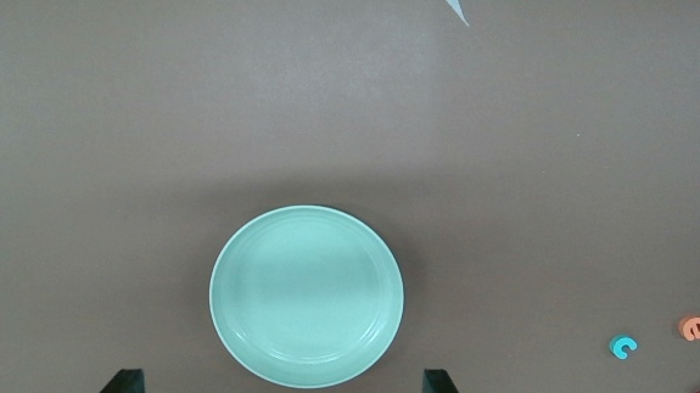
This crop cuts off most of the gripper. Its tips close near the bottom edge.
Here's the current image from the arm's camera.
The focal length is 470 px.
The green plate at (306, 284) sits 0.332m from the gripper's fingertips.
